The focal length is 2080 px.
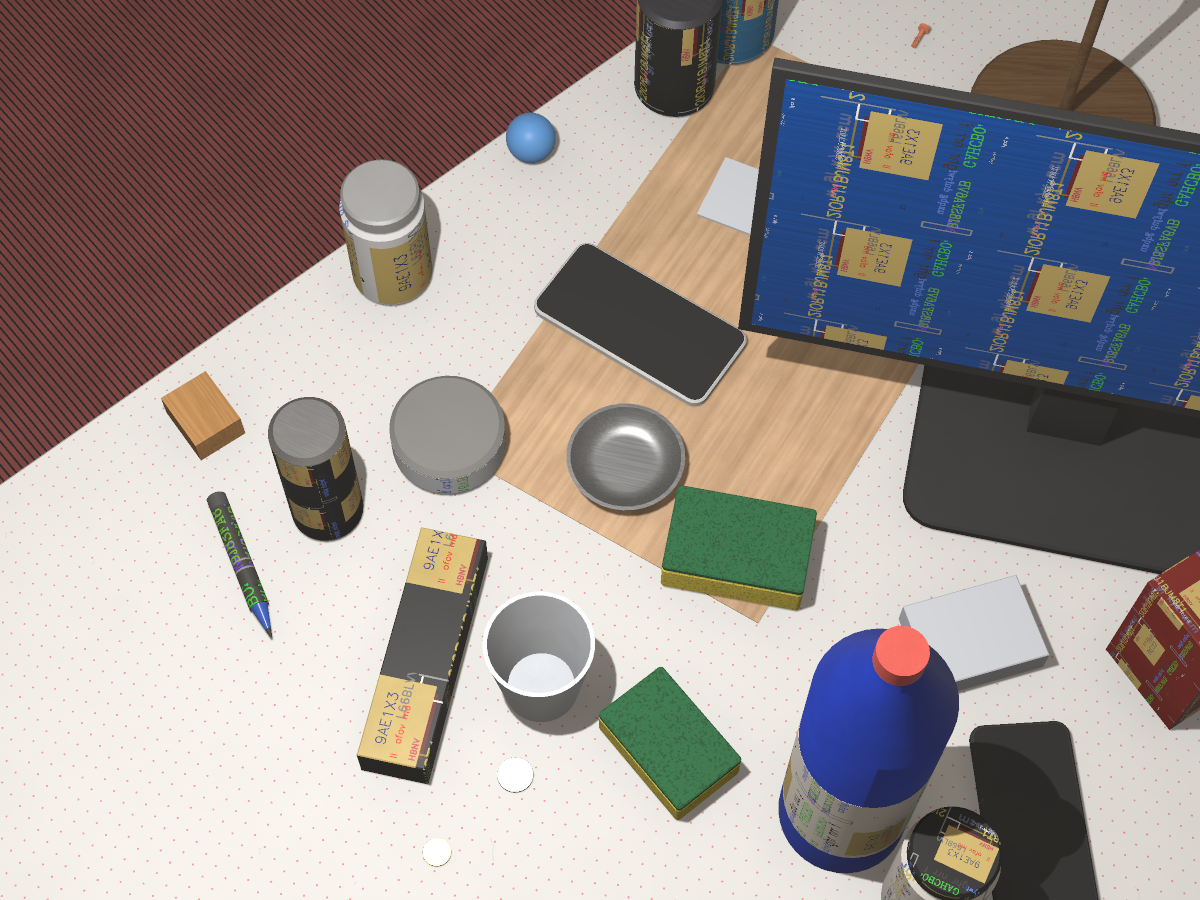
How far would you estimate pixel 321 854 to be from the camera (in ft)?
4.67

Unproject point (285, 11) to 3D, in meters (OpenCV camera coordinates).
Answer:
(-0.396, -0.553, 2.622)

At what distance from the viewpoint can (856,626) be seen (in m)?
1.50

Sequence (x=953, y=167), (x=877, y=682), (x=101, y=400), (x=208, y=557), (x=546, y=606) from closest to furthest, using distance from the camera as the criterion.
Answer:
1. (x=877, y=682)
2. (x=953, y=167)
3. (x=546, y=606)
4. (x=208, y=557)
5. (x=101, y=400)

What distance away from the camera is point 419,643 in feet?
4.77

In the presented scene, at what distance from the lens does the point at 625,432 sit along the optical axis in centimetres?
156.1

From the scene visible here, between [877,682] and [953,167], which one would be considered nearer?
[877,682]

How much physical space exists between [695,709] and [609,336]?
31.3cm

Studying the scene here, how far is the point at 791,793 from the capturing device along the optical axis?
1.36m

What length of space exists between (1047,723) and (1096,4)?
0.54m

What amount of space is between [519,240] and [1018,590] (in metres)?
0.48

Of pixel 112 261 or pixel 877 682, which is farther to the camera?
pixel 112 261

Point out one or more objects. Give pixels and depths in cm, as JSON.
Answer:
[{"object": "can", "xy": [448, 434], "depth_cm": 152.5}]

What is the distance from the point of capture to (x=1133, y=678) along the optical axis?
4.835 feet

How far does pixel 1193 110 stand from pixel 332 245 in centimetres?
111.2

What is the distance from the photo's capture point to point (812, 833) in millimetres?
1366

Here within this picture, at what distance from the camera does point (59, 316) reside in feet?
7.96

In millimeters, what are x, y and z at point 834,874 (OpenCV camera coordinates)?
(160, 289, 1418)
